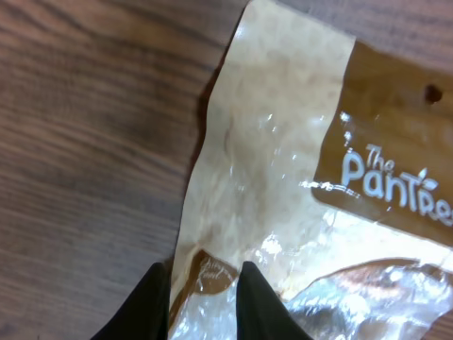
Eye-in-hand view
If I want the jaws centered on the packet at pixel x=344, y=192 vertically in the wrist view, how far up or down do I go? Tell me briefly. Approximately 19 mm up.
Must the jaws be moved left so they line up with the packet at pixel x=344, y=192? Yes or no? No.
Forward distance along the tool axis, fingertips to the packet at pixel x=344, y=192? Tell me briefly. Still 22 mm.
